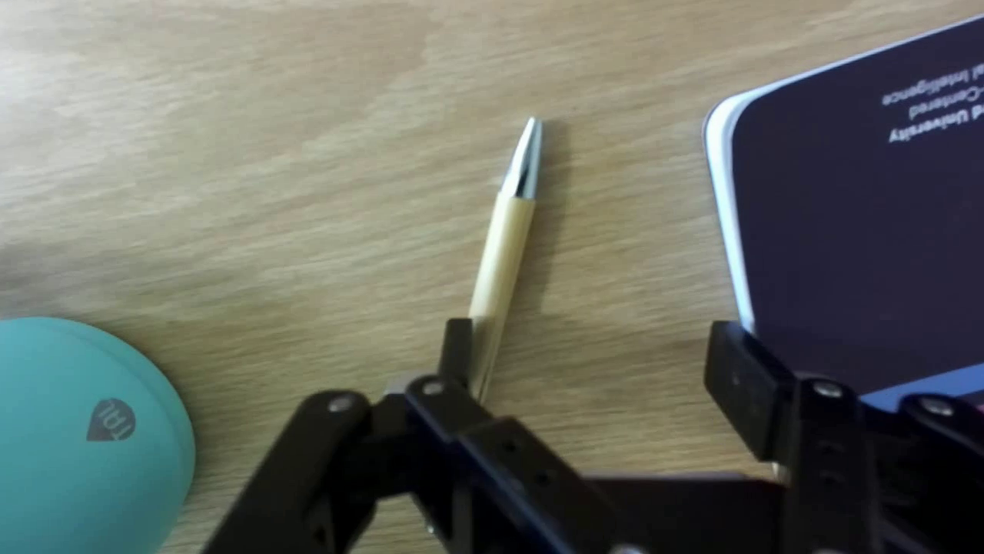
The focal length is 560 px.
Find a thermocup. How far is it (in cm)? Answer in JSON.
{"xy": [69, 484], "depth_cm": 13.5}
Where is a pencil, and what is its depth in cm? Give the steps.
Position in the image: (500, 258)
Opposite edges: (482, 253), (521, 263)
Size in pixels = √((521 - 482)² + (263 - 253)²) = 40 px
Real size ≈ 1.2 cm
Distance from the camera = focal length × real size / size in pixels = 560 × 1.2 / 40 = 16.8 cm
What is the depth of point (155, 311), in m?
0.173
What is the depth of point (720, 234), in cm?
16.5
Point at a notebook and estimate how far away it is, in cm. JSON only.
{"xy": [861, 231], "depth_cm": 15.5}
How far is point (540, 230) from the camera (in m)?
0.165
